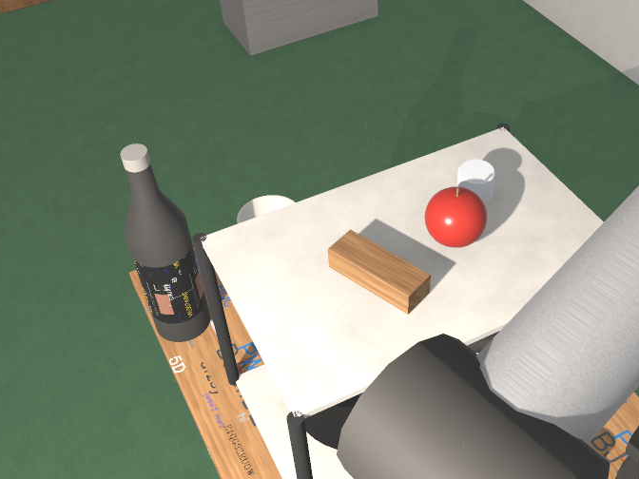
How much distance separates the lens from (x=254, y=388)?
41.30 inches

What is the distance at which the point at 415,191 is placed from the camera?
2.981 feet

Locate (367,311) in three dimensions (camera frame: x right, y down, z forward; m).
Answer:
(0.047, 0.070, 0.794)

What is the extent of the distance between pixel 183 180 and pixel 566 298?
94.47 inches

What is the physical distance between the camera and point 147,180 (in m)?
0.946

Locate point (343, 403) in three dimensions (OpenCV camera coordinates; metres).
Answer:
(0.030, 0.204, 1.019)

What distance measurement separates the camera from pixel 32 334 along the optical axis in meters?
2.278

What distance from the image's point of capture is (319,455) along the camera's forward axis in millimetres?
975

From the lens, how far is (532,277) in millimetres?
810

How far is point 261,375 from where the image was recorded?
1.062m

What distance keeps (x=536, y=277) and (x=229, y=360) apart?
0.409 meters

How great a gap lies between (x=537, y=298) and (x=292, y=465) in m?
0.648

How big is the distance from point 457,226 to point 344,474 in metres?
0.342

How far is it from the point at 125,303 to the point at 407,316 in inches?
65.88

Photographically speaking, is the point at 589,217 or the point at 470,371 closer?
the point at 470,371

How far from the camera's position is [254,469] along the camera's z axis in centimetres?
97.7

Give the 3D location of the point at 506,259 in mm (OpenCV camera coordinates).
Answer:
(190, 21, 828)

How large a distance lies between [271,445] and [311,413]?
0.944 ft

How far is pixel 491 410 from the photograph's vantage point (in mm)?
341
